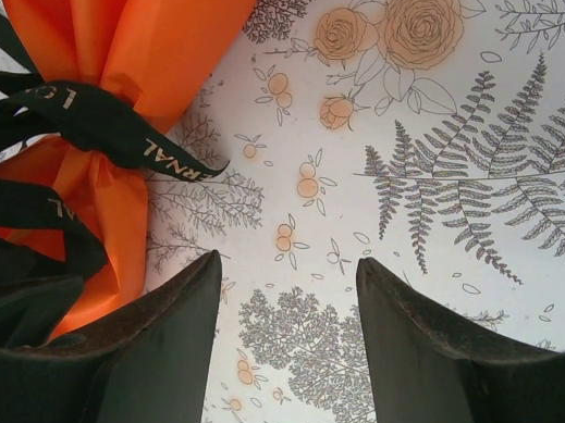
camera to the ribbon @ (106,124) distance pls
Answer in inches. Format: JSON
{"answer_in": 8.6}

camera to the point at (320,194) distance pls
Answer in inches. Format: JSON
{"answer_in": 9.4}

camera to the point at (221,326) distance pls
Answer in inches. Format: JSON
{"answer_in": 11.2}

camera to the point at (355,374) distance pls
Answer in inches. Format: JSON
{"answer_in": 9.6}

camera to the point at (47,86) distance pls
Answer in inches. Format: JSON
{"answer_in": 8.3}

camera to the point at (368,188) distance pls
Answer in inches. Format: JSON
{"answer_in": 8.9}

